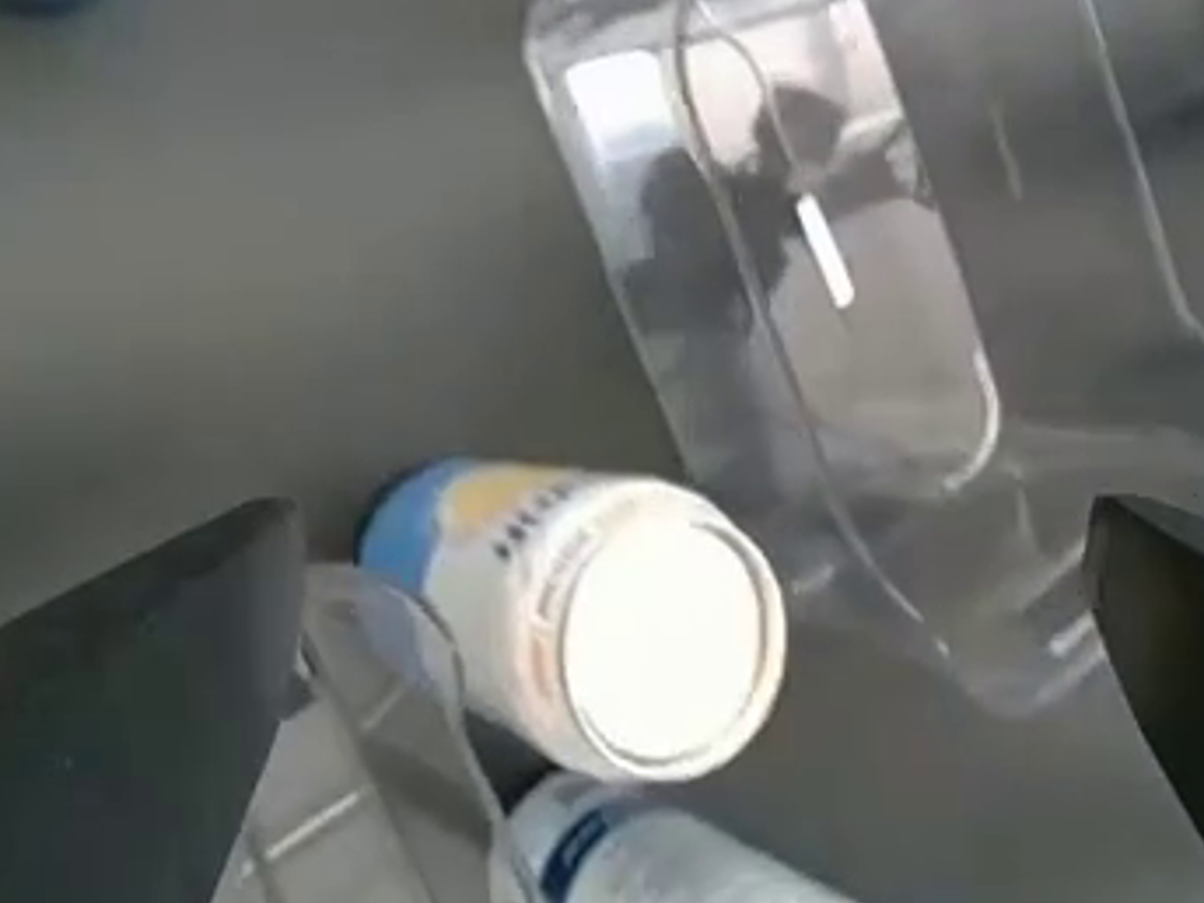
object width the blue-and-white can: 3.2 in.
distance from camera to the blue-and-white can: 9.1 in.
